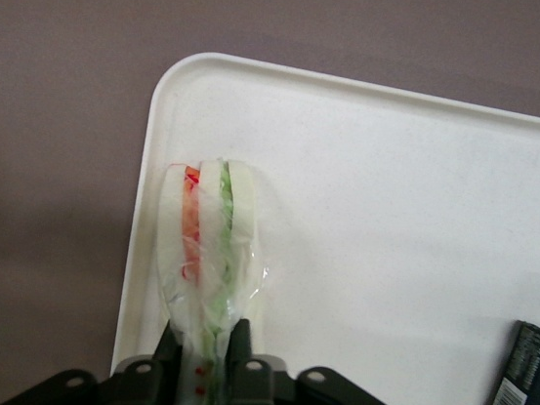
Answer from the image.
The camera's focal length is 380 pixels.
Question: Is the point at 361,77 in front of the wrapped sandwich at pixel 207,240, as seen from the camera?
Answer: No.

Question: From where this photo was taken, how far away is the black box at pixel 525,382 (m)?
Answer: 0.22 m.

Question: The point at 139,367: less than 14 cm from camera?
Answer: Yes.

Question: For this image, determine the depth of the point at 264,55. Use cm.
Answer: 22 cm.

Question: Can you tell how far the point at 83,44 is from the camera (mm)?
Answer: 219 mm.

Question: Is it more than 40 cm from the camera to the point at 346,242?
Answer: No.

